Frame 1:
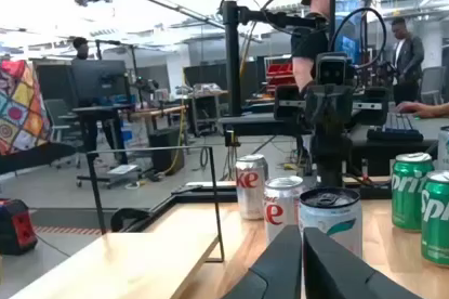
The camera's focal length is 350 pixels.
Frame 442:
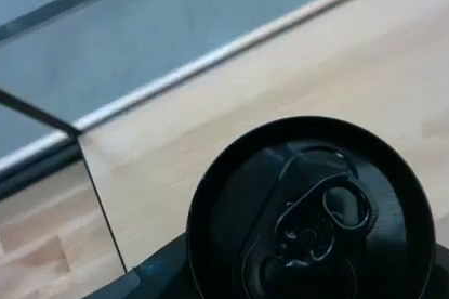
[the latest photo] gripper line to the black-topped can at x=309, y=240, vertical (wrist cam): Up by 0.01 m.
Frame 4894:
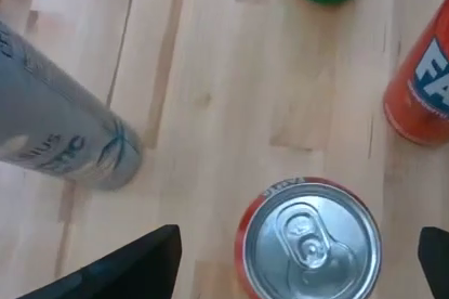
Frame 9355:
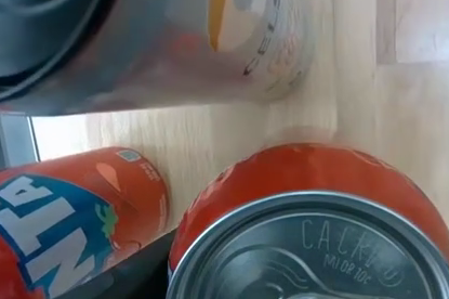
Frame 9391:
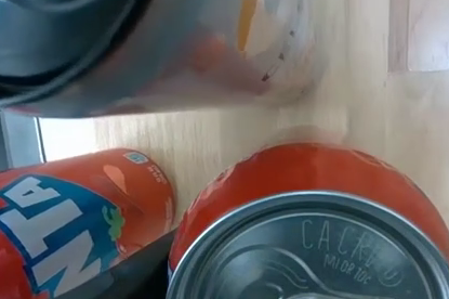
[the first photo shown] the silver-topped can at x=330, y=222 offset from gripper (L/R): Right by 0.04 m.
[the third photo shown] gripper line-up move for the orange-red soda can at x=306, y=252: Right by 0.00 m and down by 0.02 m.
